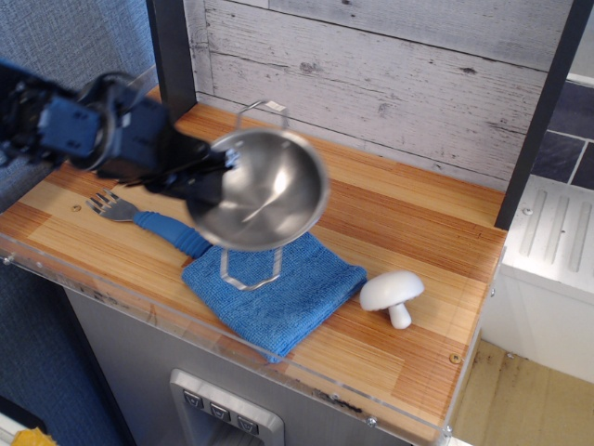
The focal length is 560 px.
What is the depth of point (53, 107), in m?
0.29
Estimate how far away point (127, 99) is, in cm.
33.2
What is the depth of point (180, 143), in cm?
34.4
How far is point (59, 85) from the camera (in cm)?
30.0
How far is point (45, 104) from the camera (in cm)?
29.0
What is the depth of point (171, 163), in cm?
34.5
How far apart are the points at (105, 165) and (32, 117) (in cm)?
5.2
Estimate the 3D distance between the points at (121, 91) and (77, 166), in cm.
5.0
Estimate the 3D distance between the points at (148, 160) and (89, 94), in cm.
5.1
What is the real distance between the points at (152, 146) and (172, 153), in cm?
1.2
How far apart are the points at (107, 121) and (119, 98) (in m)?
0.02
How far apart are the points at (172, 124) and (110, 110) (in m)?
0.04
